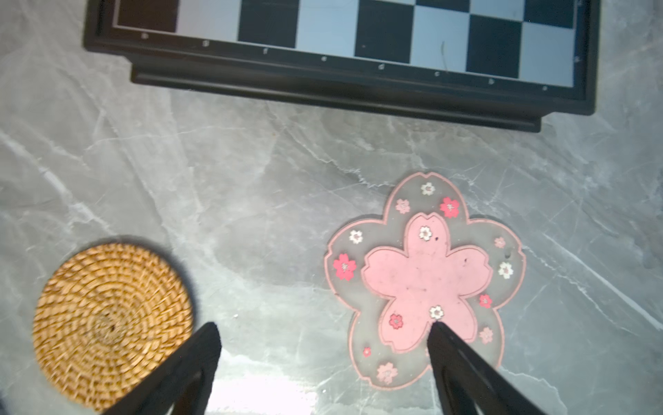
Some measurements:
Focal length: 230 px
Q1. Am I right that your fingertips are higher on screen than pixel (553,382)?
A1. Yes.

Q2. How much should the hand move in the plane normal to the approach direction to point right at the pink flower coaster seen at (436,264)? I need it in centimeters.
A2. You'd move 8.9 cm to the right and 3.4 cm down.

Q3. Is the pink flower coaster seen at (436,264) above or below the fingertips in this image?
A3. The pink flower coaster seen at (436,264) appears above the fingertips in the image.

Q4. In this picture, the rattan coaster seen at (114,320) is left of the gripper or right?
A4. Going by the photo, left.

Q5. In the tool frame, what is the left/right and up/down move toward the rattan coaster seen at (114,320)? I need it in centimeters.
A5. The alignment correction needed for the rattan coaster seen at (114,320) in the end effector's frame is 14.6 cm to the left and 5.7 cm down.

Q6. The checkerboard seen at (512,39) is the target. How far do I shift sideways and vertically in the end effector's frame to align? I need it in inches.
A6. To center the checkerboard seen at (512,39) on the tool axis, the gripper moves 4.8 in to the right and 4.2 in up.

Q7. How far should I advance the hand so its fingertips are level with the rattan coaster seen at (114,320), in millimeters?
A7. Close to 51 mm.

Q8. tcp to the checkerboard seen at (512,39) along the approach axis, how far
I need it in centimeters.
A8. Still 11.3 cm.

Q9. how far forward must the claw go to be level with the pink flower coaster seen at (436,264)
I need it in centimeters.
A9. It's 7.7 cm.

